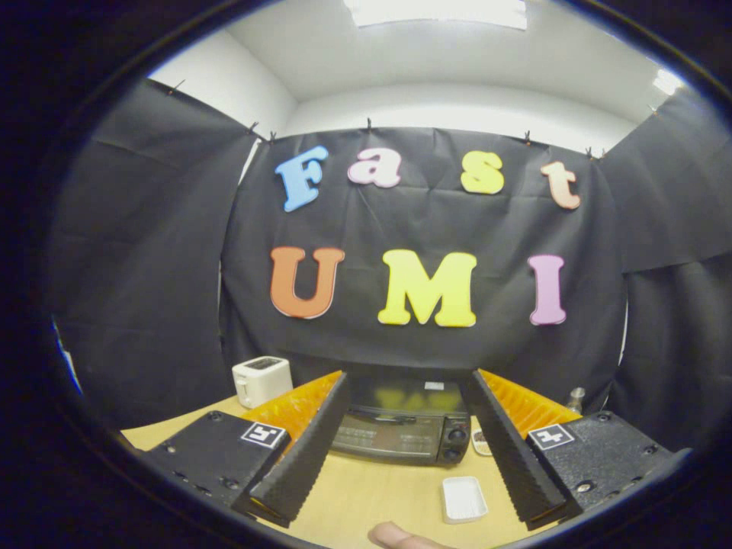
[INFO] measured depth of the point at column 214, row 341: 36.1 in.
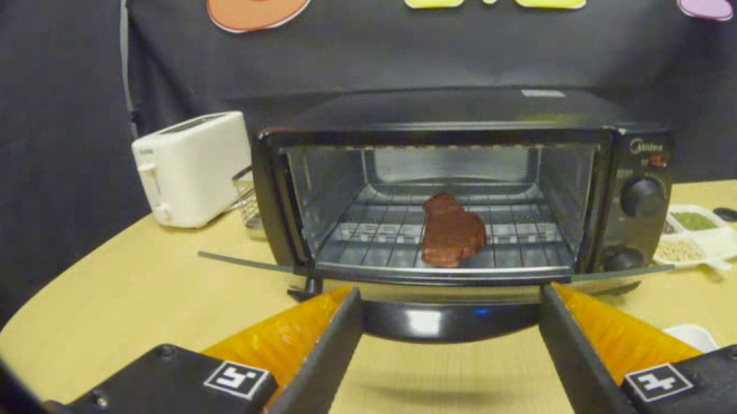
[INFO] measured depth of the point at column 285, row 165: 11.6 in.
